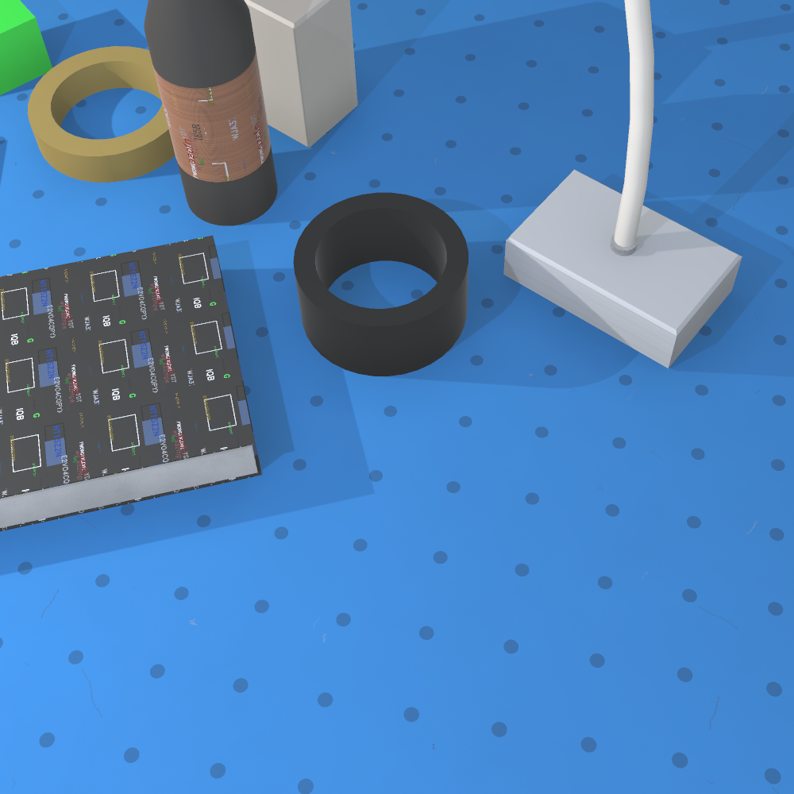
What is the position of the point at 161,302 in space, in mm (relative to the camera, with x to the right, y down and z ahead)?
(-137, -55, 714)

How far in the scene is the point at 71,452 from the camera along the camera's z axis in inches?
25.93

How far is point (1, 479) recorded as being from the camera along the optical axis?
25.61 inches

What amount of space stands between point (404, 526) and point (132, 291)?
0.698 ft

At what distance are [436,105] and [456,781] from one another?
0.463 m

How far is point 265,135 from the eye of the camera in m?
0.756

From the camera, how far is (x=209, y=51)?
67.6cm

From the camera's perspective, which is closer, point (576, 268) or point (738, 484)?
point (738, 484)

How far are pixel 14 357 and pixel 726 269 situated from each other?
0.410 meters

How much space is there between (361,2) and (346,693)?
530 mm

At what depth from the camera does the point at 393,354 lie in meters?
0.704

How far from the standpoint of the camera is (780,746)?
1.941 ft

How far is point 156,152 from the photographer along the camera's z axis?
2.663 feet

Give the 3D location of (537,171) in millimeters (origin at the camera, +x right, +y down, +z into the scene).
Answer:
(92, -148, 809)

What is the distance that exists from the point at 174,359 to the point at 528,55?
0.359 meters

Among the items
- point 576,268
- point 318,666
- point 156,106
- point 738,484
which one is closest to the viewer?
point 318,666

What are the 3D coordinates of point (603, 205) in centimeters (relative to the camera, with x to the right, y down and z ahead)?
(12.4, -11.6, 74.3)

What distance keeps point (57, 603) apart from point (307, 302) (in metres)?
0.212

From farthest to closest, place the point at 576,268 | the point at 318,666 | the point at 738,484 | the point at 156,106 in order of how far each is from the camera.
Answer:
the point at 156,106 → the point at 576,268 → the point at 738,484 → the point at 318,666

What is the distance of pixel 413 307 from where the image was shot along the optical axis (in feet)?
2.256

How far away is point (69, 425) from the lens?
2.192 ft

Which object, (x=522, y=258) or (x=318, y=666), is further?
(x=522, y=258)
